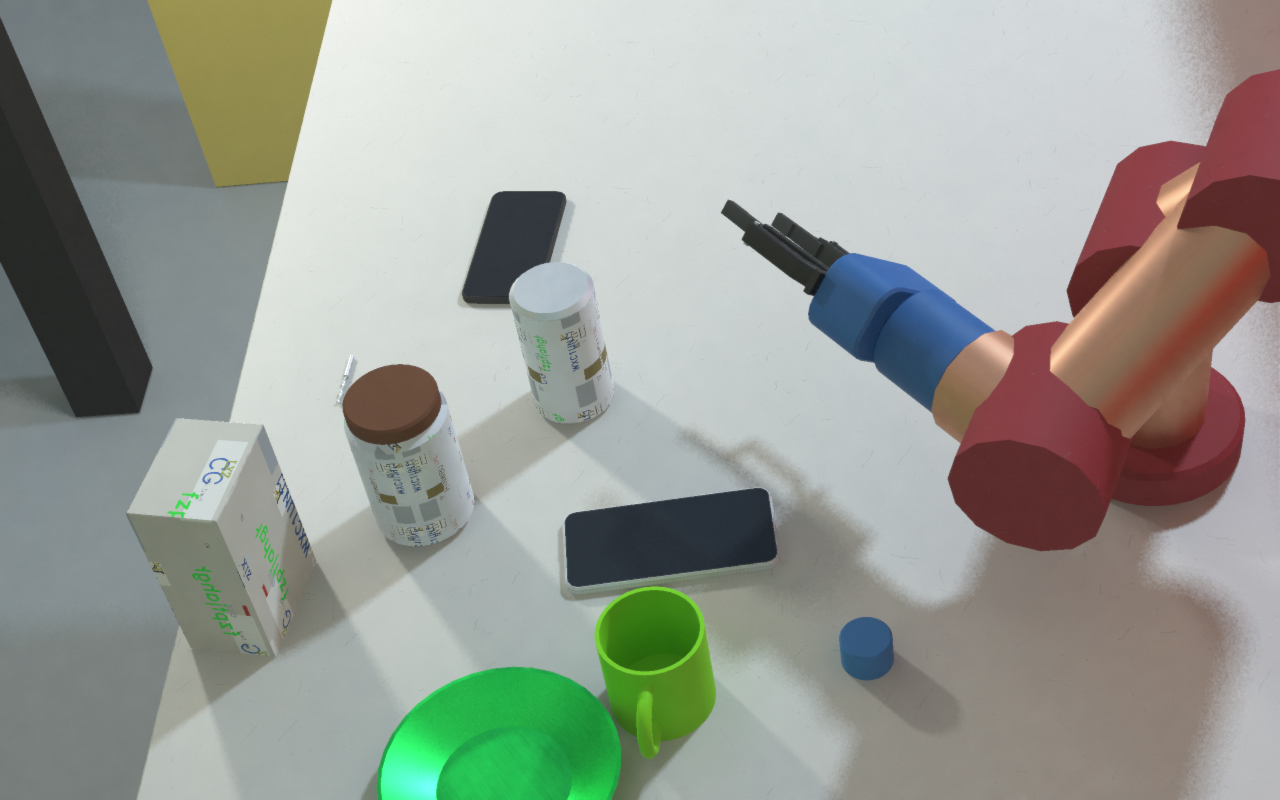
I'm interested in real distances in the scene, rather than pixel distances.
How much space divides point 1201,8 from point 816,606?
789mm

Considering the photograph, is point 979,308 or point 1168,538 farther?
point 979,308

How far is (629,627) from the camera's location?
1.35m

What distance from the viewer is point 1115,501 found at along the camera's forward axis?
1428 millimetres

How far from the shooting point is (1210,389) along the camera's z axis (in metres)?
1.45

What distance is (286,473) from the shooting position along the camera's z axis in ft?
5.12

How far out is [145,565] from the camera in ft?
8.78

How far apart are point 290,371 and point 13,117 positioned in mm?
1077

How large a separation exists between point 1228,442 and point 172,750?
31.17 inches

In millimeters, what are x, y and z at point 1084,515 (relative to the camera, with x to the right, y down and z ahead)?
(284, 74, 1240)

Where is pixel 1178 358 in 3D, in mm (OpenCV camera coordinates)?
(344, -27, 1239)

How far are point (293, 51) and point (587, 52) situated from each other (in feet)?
4.13

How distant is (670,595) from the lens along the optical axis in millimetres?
1328

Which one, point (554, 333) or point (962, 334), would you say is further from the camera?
point (554, 333)

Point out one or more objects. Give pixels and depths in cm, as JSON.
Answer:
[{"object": "mug", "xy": [653, 645], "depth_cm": 137.2}, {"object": "jar", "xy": [407, 454], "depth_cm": 140.8}]

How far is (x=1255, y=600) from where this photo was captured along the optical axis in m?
1.35

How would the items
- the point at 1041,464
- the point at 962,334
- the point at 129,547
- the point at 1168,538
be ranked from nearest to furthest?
the point at 1041,464, the point at 962,334, the point at 1168,538, the point at 129,547

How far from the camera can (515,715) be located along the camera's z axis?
135.4 cm
